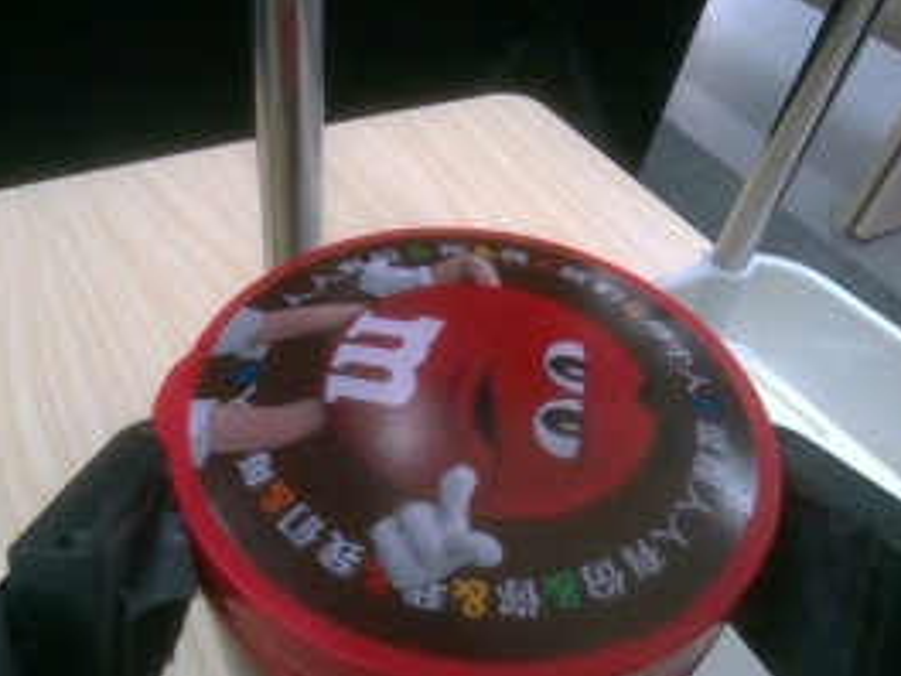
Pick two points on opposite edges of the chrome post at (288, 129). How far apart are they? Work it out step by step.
Real size ~ 1.1 cm
Edge pixels: (257, 129), (322, 129)
Size in the image = 322 - 257 = 65 px
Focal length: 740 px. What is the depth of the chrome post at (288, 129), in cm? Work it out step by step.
Depth = focal length * real size / size in the image = 740 * 1.1 / 65 = 12.5 cm
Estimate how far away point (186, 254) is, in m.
0.35
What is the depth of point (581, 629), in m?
0.07
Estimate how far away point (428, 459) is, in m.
0.08
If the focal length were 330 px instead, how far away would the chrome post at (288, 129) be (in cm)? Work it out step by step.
Depth = focal length * real size / size in the image = 330 * 1.1 / 65 = 5.6 cm
